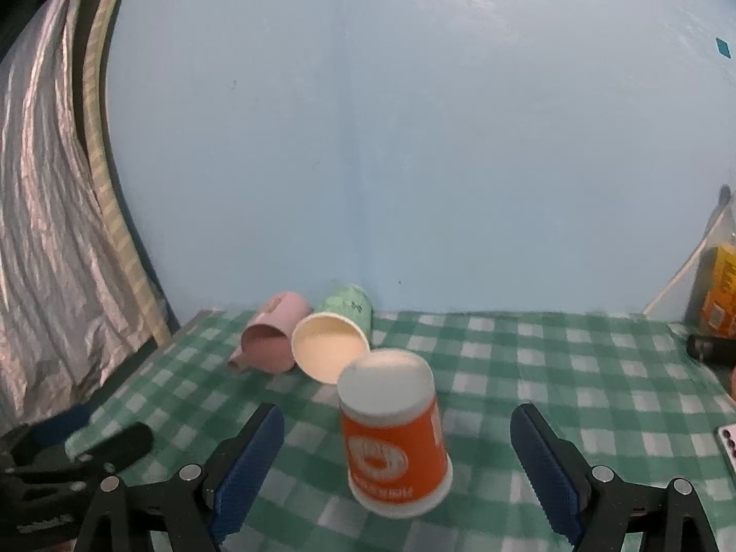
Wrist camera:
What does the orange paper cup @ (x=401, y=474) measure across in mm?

60mm.

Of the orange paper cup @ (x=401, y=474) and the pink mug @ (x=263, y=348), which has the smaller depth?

The orange paper cup.

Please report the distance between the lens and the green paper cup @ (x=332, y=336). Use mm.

351mm.

